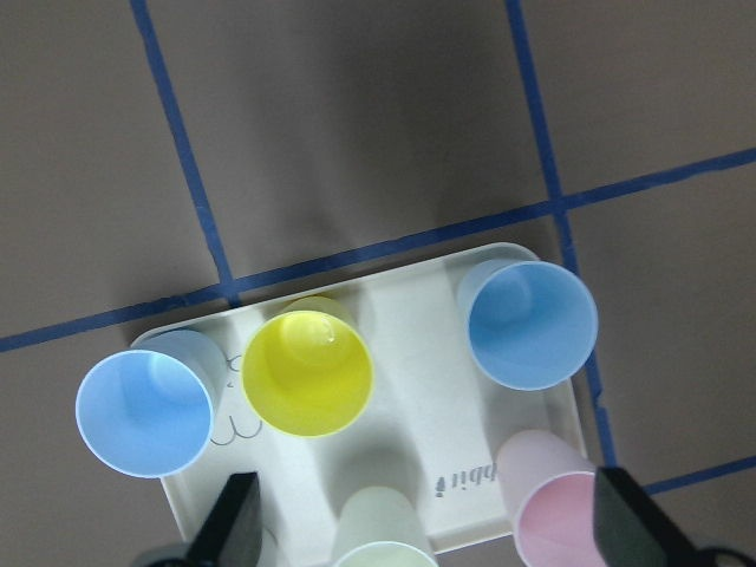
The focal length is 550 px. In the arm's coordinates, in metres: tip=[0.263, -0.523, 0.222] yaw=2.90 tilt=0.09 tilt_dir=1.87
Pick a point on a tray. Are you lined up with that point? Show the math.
Tray: at (429, 431)
Spot straight below the gripper: (385, 313)
Offset right in the picture: about 0.031 m
Offset up in the picture: about -0.087 m
Picture right, in the arm's axes = (cos(yaw), sin(yaw)) = (cos(2.90), sin(2.90)) = (-0.971, 0.239)
Picture up, in the arm's axes = (-sin(yaw), cos(yaw)) = (-0.239, -0.971)
Move = offset right * picture right + offset up * picture up = 0.031 * (-0.971, 0.239) + (-0.087) * (-0.239, -0.971) = (-0.009, 0.092) m
Goal = tip + move = (0.263, -0.523) + (-0.009, 0.092) = (0.254, -0.431) m
Length of the move = sqrt((-0.009)^2 + 0.092^2) = 0.092 m
Lined up (within 0.02 m)? 0.092 >= 0.02, so no
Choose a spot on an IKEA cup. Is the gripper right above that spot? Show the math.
IKEA cup: at (148, 398)
Spot straight below the gripper: (385, 313)
Offset right in the picture: about -0.153 m
Offset up in the picture: about -0.045 m
Picture right, in the arm's axes = (cos(yaw), sin(yaw)) = (cos(2.90), sin(2.90)) = (-0.971, 0.239)
Picture up, in the arm's axes = (-sin(yaw), cos(yaw)) = (-0.239, -0.971)
Move = offset right * picture right + offset up * picture up = -0.153 * (-0.971, 0.239) + (-0.045) * (-0.239, -0.971) = (0.159, 0.007) m
Goal = tip + move = (0.263, -0.523) + (0.159, 0.007) = (0.422, -0.516) m
Length of the move = sqrt(0.159^2 + 0.007^2) = 0.159 m
Lined up (within 0.02 m)? 0.159 >= 0.02, so no
